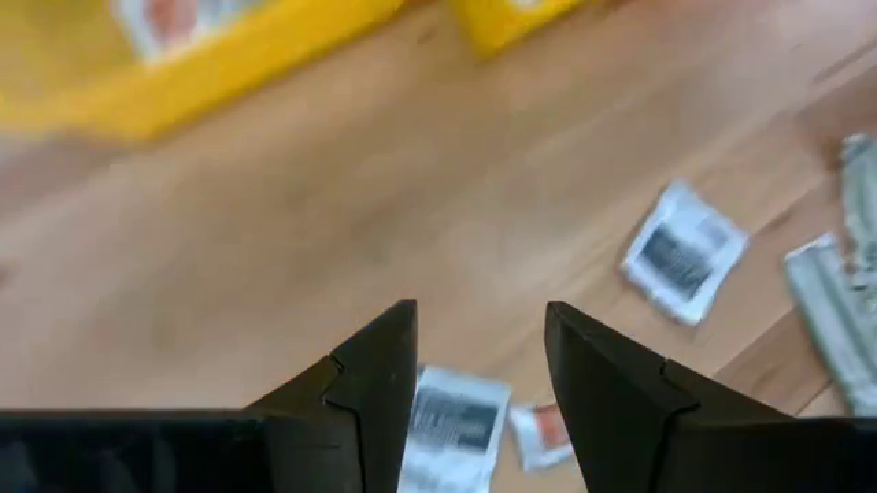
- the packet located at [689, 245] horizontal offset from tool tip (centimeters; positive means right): +11.3
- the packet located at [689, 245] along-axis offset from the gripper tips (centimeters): 11.0
